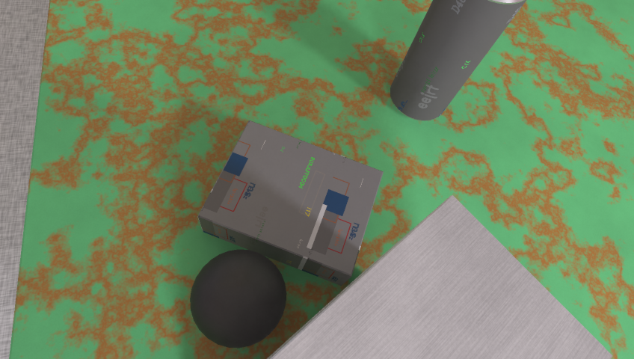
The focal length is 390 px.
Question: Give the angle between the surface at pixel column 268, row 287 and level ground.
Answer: 37 degrees

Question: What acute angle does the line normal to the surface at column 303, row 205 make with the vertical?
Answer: 0 degrees

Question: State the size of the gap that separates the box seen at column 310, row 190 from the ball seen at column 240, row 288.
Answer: 7 mm

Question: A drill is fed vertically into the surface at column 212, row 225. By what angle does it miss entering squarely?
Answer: 89 degrees

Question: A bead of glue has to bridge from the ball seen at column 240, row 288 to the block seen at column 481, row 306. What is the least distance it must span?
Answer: 9 mm

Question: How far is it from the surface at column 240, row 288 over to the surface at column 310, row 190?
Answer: 85 mm

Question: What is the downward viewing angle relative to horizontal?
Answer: 63 degrees

